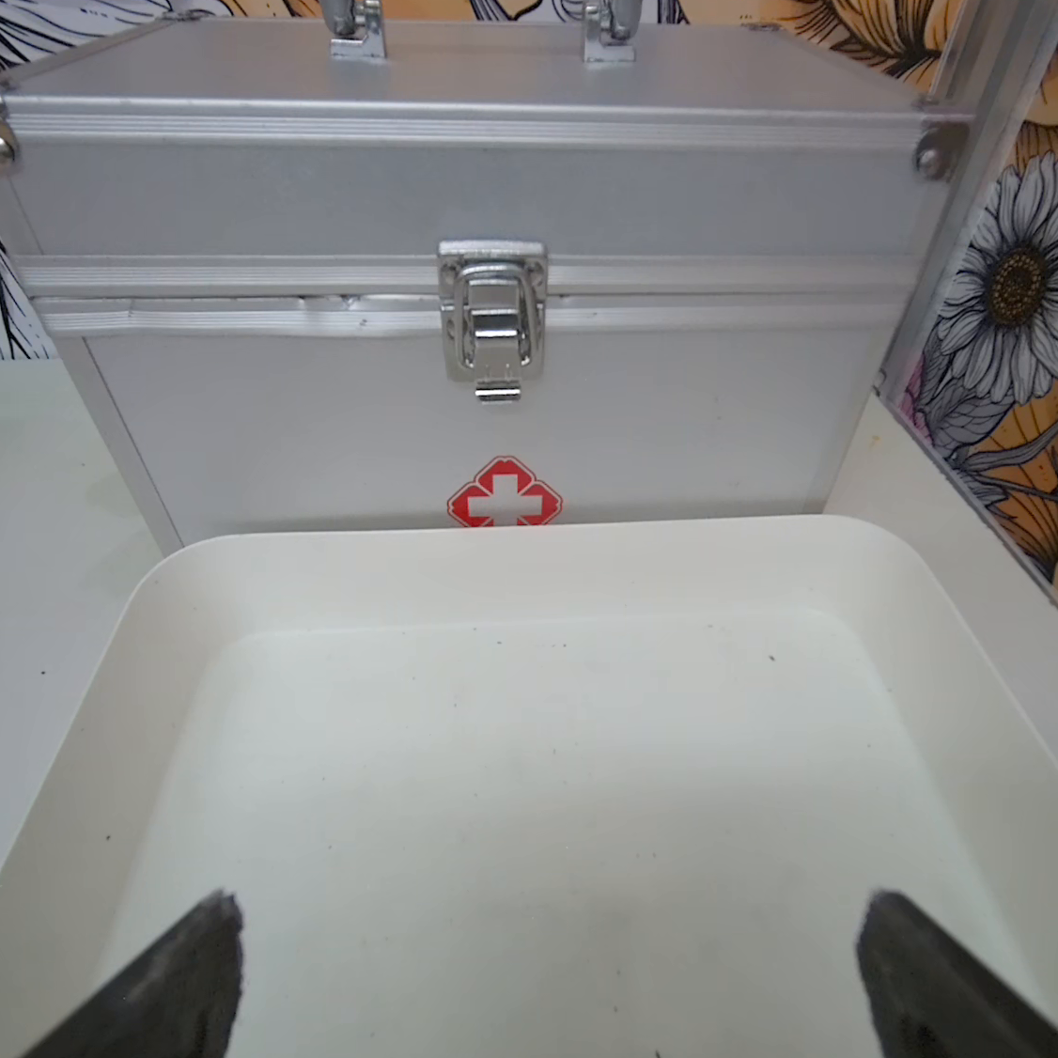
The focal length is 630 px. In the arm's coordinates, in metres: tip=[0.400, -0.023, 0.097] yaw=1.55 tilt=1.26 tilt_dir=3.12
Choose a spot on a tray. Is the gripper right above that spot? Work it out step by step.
Tray: at (551, 775)
Going straight down, the gripper lands at: (548, 1049)
Gap right in the picture ≈ 0.001 m
Gap up in the picture ≈ 0.069 m
Picture right, in the arm's axes = (cos(yaw), sin(yaw)) = (cos(1.55), sin(1.55)) = (0.021, 1.000)
Picture up, in the arm's axes = (-sin(yaw), cos(yaw)) = (-1.000, 0.021)
Move = gap right × picture right + gap up × picture up = 0.001 × (0.021, 1.000) + 0.069 × (-1.000, 0.021) = (-0.069, 0.002) m
New position = tip + move = (0.400, -0.023) + (-0.069, 0.002) = (0.331, -0.021) m
Length of the move = √((-0.069)² + 0.002²) = 0.069 m
Lined up (within 0.02 m)? 0.069 ≥ 0.02, so no
